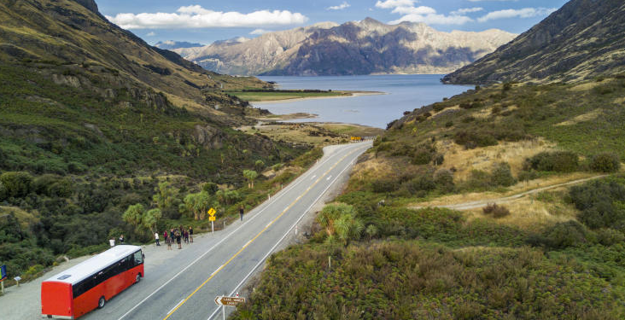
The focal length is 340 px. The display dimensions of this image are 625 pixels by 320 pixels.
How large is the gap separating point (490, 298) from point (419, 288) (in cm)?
256

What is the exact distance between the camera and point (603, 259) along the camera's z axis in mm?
15350

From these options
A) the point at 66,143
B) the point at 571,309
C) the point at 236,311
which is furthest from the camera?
the point at 66,143

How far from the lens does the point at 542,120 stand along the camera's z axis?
40537 mm

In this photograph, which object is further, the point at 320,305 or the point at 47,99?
the point at 47,99

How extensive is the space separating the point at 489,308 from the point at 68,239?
28.4 meters

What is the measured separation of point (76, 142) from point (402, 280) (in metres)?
51.2

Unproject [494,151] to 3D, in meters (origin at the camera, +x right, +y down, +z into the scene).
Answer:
(17.92, -0.84, 32.98)

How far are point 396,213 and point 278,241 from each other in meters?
9.24

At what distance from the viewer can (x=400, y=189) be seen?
30.4 meters

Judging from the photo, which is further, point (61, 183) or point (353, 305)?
point (61, 183)

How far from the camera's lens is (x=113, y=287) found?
1728 centimetres

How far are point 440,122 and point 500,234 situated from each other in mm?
36706

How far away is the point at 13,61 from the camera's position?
6686 centimetres

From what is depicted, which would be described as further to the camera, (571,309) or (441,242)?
(441,242)

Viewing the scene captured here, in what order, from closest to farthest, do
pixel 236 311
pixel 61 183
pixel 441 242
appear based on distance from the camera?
1. pixel 236 311
2. pixel 441 242
3. pixel 61 183

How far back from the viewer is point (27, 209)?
2710cm

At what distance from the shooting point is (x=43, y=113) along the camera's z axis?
53664 millimetres

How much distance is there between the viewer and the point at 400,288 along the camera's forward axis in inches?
547

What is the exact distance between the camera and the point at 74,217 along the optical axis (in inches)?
1142

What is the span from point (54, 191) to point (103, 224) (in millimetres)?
6915

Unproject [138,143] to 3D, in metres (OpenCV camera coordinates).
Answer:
(-31.68, -2.96, 61.03)

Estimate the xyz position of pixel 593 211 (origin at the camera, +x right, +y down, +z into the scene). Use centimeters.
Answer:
(1620, 295, 1935)
